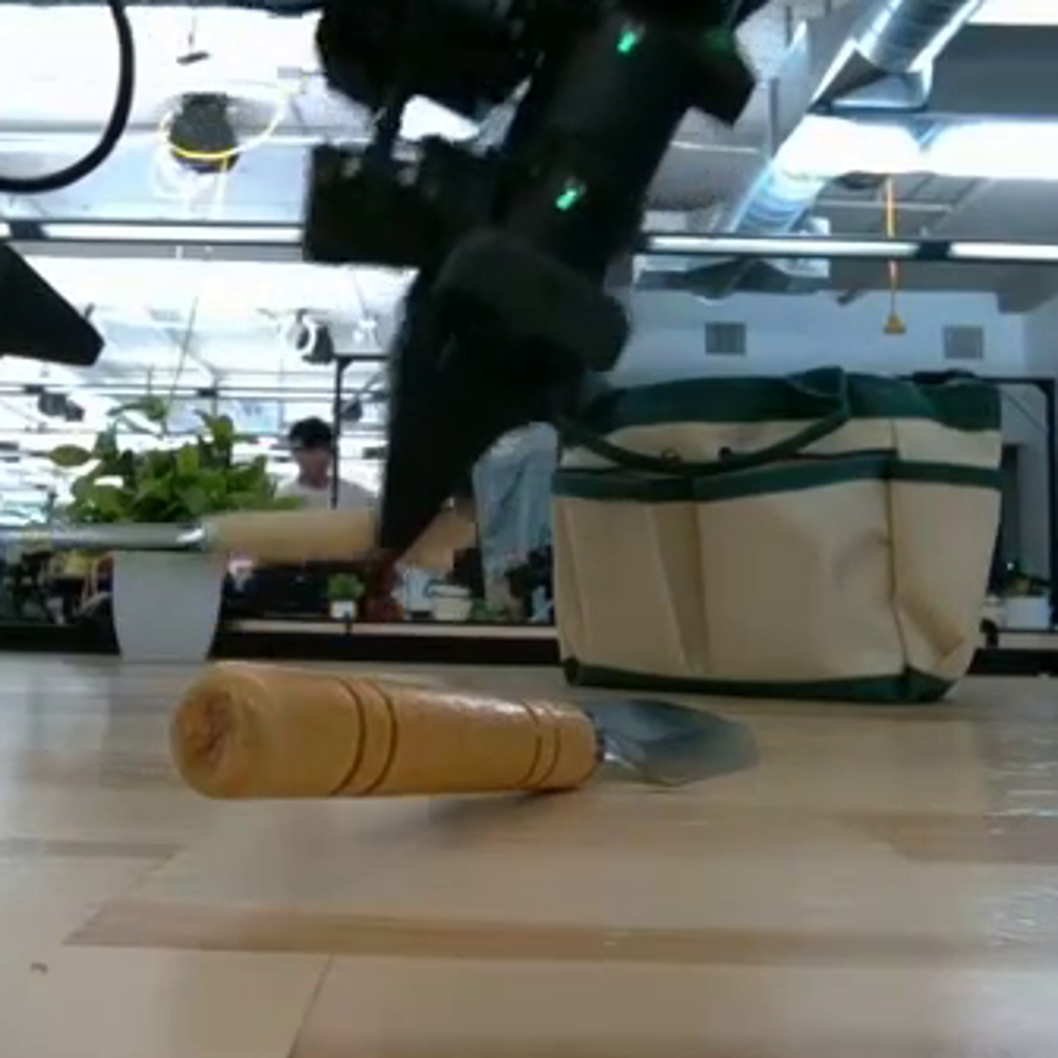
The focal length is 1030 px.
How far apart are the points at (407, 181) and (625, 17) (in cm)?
10.0
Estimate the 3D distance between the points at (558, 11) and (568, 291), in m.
0.147
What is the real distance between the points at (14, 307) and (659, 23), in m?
0.238
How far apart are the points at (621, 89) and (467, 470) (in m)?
0.141
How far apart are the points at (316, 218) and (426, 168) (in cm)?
4.0
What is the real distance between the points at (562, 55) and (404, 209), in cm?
8.3
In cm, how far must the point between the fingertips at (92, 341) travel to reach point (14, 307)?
2.6
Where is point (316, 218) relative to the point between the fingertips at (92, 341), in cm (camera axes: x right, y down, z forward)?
7.6, -4.1, -0.2
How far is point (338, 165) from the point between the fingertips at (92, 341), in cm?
10.2
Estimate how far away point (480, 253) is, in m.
0.283
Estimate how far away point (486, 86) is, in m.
0.377
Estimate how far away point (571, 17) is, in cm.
36.3
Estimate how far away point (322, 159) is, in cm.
33.5
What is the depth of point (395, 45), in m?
0.367
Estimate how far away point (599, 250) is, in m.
0.362
